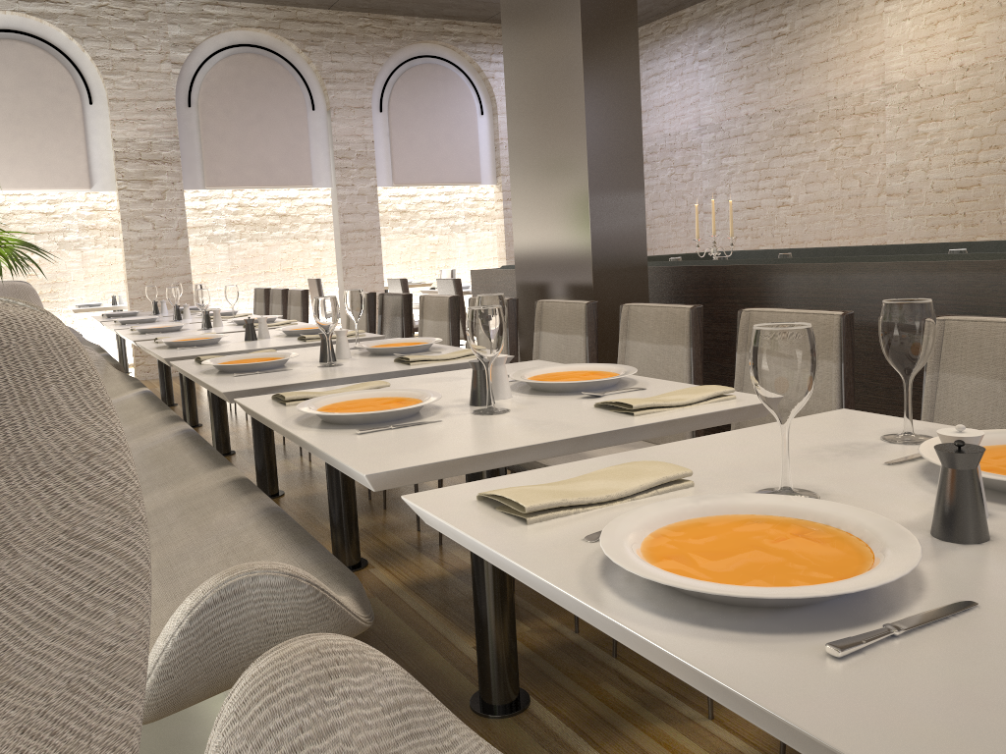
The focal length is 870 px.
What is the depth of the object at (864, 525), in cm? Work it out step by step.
Edge pixels: (600, 547), (920, 547)
Actual size: about 33.6 cm
Apparent size = 920 - 600 = 320 px
Distance = focal length * actual size / apparent size = 870 * 33.6 / 320 = 91.3 cm
